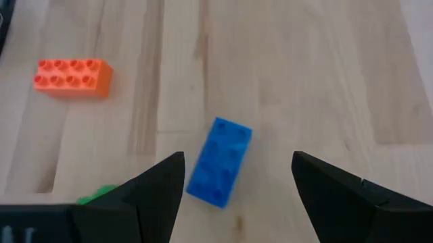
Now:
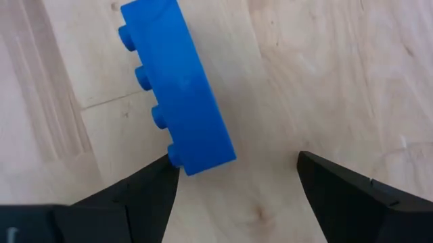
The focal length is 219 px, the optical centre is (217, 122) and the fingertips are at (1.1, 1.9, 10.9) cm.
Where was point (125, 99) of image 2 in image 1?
[186, 133]
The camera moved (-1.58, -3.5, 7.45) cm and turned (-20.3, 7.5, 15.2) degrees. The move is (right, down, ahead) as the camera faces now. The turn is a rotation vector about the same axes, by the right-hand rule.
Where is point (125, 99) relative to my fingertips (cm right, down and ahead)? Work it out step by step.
Match in image 1: (186, 133)
Lens distortion: small
Without the rotation = (186, 133) rotated by (20.3, -7.5, -15.2) degrees = (148, 66)
Shift in y = 66 - 99 = -33 px
Pixels from centre = 66 - 122 = -56 px
Depth = (focal length * move down - pixels from centre * move ahead) / shift = (219 * (-3.5) - (-56) * 7.45) / (-33) = (-766.5 - (-417.2)) / (-33) = -349.3 / (-33) = 10.6 cm
Right of the camera = (x - centre x) * depth / focal length = (125 - 217) * 10.6 / 219 = -4.5 cm
Down from the camera = (y - centre y) * depth / focal length = (99 - 122) * 10.6 / 219 = -1.1 cm
Offset = (right, down, depth) - fingertips = (-4.5, -1.1, 10.6) - (1.1, 1.9, 10.9) = (-5.6, -3.0, -0.3) cm
If I closed now, would that point be between the fingertips? no
